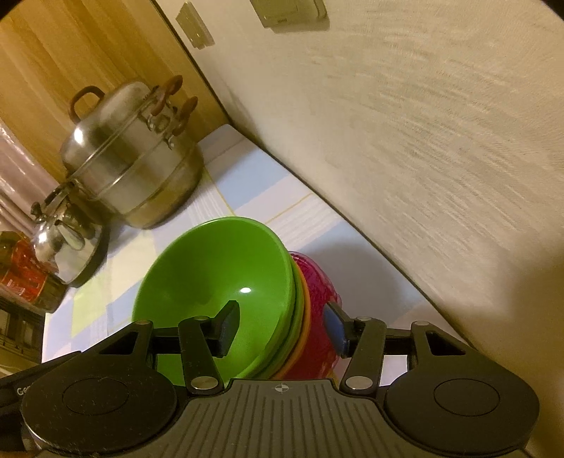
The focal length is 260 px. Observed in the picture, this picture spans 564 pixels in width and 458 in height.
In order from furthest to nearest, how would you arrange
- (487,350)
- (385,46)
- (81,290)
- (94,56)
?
(81,290)
(94,56)
(487,350)
(385,46)

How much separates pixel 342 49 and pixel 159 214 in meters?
0.485

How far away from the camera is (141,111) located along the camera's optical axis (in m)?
0.388

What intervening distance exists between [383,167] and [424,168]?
5.0cm

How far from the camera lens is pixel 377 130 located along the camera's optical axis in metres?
0.159

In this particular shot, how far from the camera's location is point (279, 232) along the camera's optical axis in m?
0.382

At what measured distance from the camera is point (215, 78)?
51.2cm

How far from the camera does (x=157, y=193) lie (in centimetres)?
47.7

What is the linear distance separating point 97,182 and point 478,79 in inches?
22.29

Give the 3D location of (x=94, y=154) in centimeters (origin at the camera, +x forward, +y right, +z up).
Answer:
(37.4, -33.9, 15.9)

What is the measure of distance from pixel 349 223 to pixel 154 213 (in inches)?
15.33

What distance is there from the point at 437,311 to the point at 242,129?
0.613 metres

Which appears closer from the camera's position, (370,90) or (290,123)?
(370,90)

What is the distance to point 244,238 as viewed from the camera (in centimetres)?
22.4

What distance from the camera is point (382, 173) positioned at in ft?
0.631

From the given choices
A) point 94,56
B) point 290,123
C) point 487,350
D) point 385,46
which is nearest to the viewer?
point 385,46

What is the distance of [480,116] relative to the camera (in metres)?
0.076

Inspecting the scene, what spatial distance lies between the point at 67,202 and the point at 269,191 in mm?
552

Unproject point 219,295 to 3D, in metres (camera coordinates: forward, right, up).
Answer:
(0.253, -0.060, -0.053)

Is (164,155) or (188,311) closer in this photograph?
(188,311)

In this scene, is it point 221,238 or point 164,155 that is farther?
point 164,155

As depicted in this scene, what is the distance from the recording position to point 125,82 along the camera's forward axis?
0.384m

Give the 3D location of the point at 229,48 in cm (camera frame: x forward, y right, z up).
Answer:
(29.3, -7.2, 27.3)
